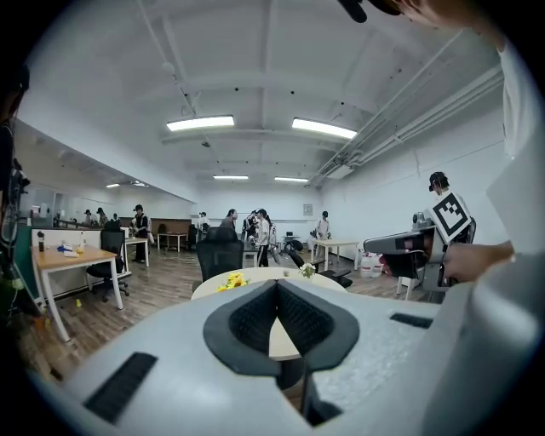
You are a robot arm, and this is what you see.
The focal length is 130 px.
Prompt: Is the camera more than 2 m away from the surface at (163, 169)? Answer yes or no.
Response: Yes

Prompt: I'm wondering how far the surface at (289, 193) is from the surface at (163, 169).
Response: 4.83 m

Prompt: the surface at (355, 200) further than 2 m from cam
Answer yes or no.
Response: Yes

